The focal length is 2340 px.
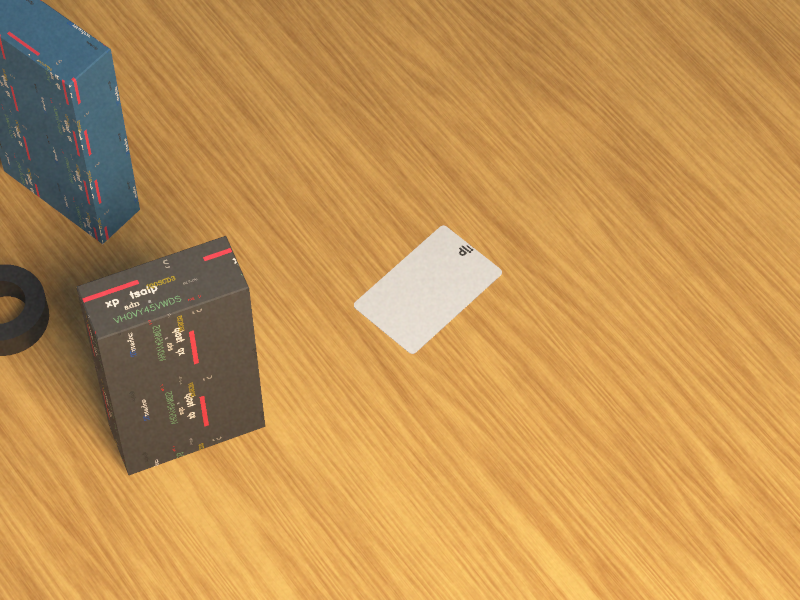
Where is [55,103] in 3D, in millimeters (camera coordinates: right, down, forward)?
(-208, -119, 1412)

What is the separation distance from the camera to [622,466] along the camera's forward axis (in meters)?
1.439

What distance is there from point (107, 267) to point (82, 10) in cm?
21.4

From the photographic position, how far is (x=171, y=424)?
55.35 inches

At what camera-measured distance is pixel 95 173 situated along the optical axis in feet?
4.803

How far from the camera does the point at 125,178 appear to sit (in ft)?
4.918

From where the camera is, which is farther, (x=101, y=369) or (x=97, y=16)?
(x=97, y=16)

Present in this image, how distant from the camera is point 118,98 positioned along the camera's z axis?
1.434 meters

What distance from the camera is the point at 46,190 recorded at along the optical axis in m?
1.527

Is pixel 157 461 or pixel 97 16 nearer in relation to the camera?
pixel 157 461

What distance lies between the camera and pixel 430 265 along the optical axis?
151.5 cm

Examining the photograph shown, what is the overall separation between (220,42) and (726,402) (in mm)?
435

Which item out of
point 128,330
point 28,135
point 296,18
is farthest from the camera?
point 296,18

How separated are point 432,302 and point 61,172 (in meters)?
0.251

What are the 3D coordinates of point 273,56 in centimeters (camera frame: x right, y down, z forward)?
(-8.7, -16.7, 160.6)

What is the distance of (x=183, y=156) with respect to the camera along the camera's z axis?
1.563 metres

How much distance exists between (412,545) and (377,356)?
0.134m
